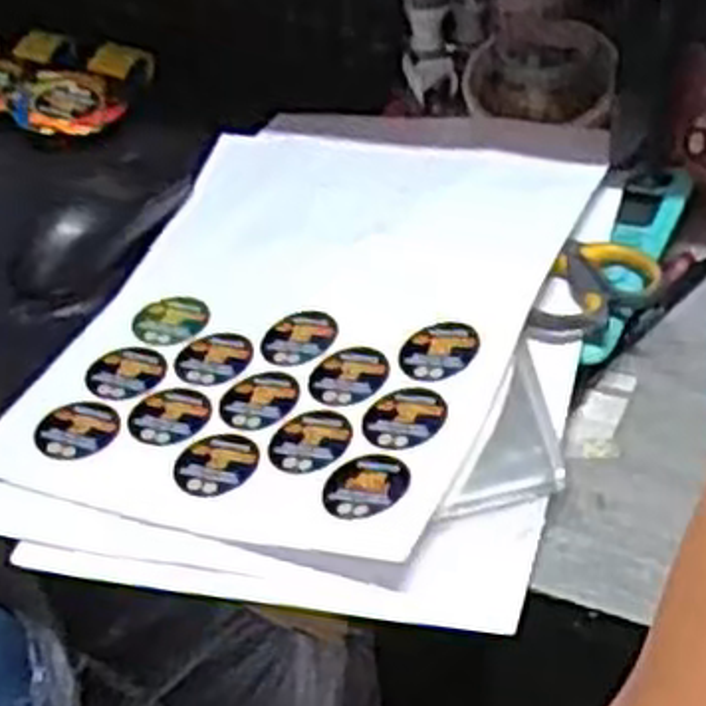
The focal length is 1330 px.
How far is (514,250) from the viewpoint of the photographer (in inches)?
24.53

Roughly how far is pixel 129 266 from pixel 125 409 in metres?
0.105

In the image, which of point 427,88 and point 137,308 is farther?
point 427,88

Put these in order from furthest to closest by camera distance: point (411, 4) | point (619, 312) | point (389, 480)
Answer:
point (411, 4) → point (619, 312) → point (389, 480)

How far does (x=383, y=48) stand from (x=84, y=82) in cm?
18.1

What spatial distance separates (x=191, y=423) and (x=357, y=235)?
0.139 m

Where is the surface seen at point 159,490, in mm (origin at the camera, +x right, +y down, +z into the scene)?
(-80, 58, 565)

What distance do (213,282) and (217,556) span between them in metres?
0.185

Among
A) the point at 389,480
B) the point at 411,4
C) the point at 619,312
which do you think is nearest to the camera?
the point at 389,480

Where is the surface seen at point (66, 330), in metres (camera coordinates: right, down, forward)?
(-0.136, -0.010, 0.658)

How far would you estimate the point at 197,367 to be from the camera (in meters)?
0.625

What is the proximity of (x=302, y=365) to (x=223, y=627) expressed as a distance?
23.8cm

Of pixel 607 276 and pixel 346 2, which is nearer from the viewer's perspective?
pixel 607 276

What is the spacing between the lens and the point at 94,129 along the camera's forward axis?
80.0 cm

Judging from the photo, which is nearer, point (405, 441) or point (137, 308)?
point (405, 441)

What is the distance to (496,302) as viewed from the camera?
1.973 ft

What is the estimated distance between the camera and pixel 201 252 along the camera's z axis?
2.261 ft

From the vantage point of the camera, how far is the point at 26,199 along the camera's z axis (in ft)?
2.468

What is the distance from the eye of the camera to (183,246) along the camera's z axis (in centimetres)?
69.6

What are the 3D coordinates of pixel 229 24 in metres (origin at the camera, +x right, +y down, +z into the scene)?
(-0.071, -0.193, 0.820)

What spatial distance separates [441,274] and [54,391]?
184 millimetres

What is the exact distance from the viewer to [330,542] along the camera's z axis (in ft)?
1.696

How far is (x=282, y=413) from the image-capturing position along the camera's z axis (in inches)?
23.23
